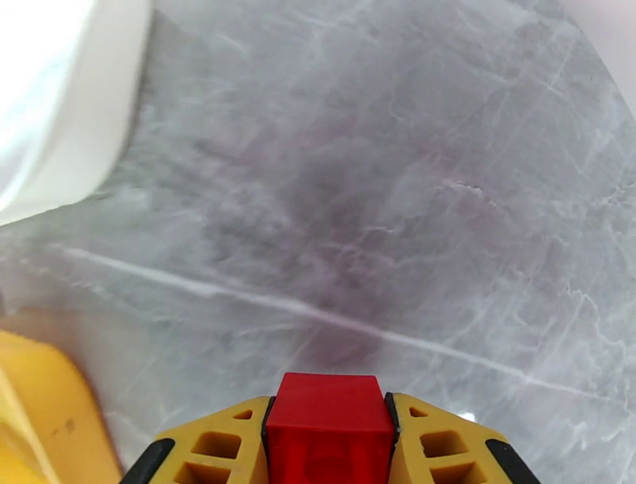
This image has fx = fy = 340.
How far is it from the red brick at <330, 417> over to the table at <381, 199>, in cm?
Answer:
Around 8.6 cm
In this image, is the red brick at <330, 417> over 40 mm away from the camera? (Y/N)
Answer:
Y
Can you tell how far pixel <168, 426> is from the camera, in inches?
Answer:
Around 5.5 in
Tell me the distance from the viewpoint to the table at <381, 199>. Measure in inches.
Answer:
Around 5.2 in
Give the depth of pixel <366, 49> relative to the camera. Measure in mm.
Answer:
Around 133 mm
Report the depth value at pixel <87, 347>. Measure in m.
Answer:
Around 0.146 m
